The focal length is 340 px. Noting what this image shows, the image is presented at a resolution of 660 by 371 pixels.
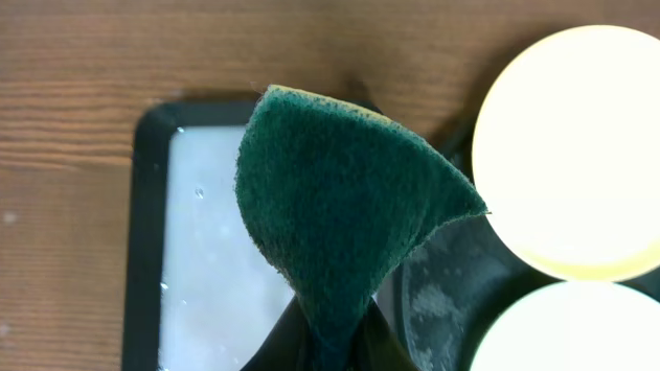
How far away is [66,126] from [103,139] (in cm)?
3.6

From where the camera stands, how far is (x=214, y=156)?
0.929 feet

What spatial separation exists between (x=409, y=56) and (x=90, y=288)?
0.33 m

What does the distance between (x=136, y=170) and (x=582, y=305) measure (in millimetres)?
346

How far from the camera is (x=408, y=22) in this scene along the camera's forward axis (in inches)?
11.65

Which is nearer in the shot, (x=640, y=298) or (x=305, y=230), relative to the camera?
(x=305, y=230)

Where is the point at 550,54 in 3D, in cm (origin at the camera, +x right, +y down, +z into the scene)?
(16.0, -9.5, 24.4)

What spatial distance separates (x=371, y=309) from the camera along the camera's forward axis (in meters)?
0.08

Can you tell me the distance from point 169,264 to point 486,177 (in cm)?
25.8

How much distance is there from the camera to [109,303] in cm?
27.6

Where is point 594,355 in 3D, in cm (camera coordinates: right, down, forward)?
(20.0, 12.9, 25.3)

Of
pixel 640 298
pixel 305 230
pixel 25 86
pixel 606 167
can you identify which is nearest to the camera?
pixel 305 230

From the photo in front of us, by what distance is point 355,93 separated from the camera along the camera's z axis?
11.45 inches

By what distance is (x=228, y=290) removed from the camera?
27.1 cm

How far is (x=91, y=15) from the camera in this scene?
0.31m

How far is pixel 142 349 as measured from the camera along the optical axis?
248mm

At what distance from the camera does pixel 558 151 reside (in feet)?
0.88

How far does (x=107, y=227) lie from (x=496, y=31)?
0.37m

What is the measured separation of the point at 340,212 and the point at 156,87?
291mm

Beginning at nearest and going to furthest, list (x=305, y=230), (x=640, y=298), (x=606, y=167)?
(x=305, y=230), (x=640, y=298), (x=606, y=167)

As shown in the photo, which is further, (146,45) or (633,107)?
(146,45)

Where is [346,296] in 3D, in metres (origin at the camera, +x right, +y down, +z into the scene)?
(0.003, 0.023, 0.069)

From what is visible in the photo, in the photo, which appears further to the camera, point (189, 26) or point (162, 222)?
point (189, 26)
